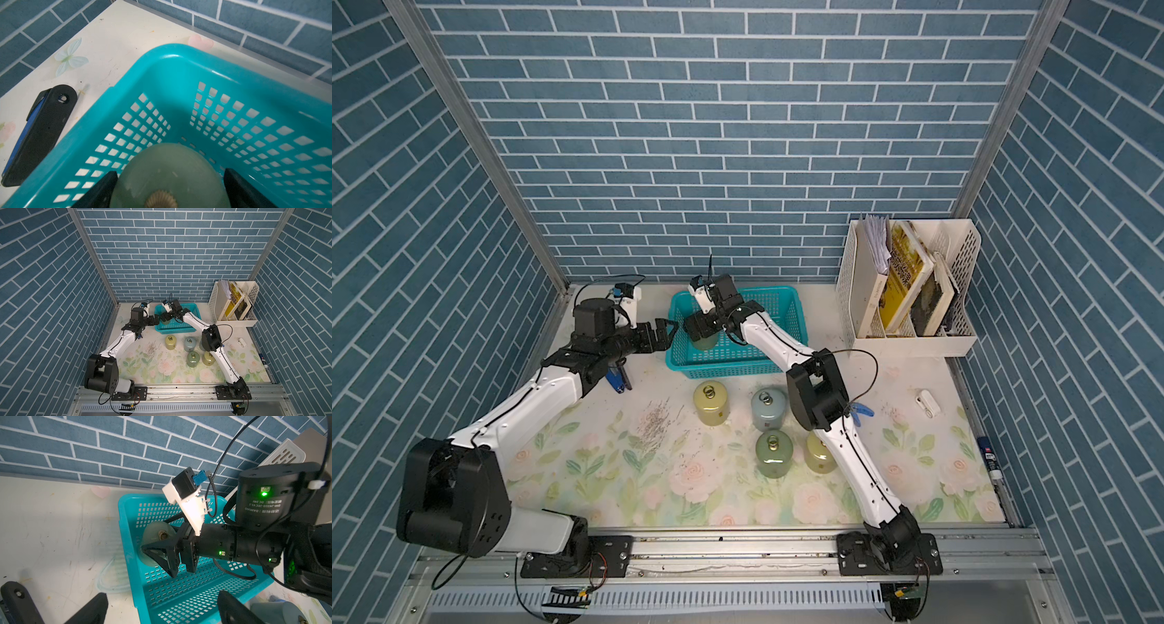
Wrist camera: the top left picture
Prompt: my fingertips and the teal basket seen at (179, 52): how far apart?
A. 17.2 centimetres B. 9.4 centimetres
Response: B

